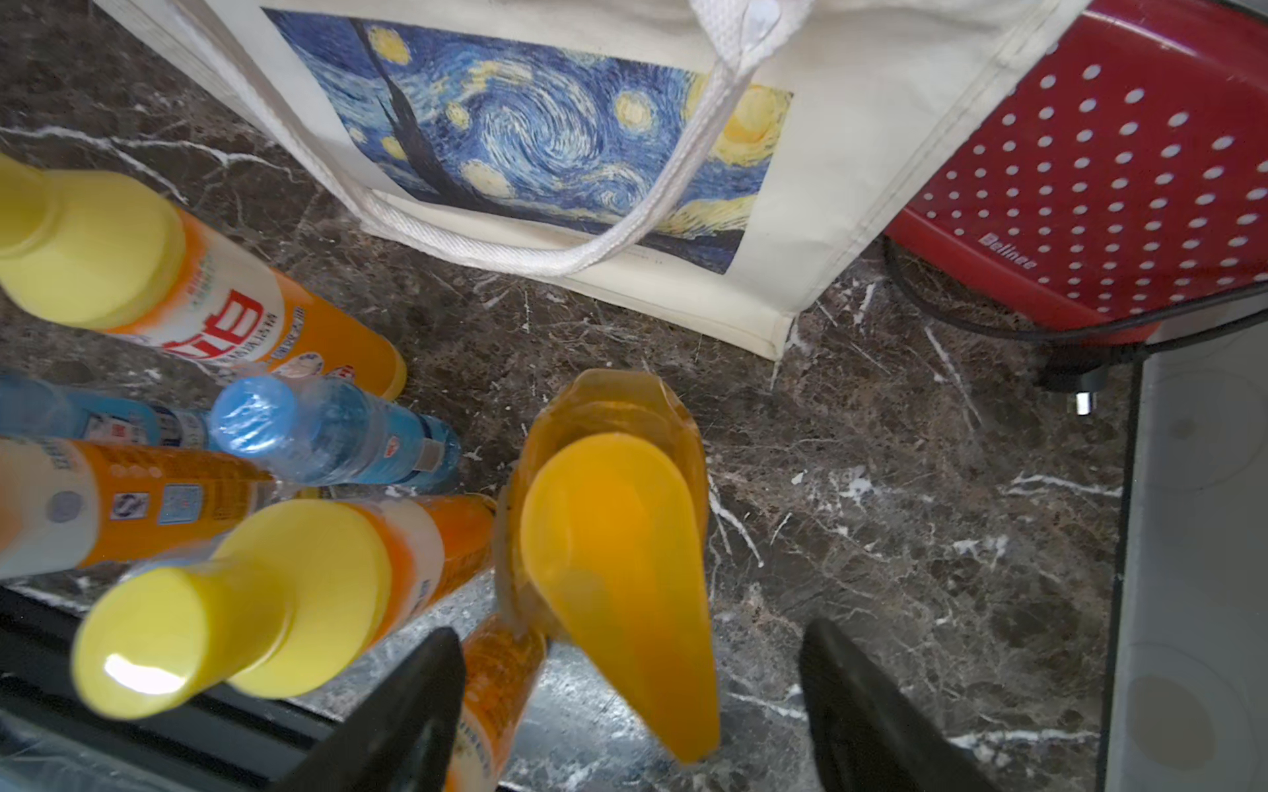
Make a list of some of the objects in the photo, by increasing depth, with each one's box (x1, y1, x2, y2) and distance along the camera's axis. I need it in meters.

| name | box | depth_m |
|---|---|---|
| orange bottle yellow cap | [71, 500, 392, 719] | 0.122 |
| small blue bottle | [209, 376, 461, 492] | 0.185 |
| white tote bag | [97, 0, 1086, 358] | 0.210 |
| orange pump bottle | [444, 614, 548, 792] | 0.226 |

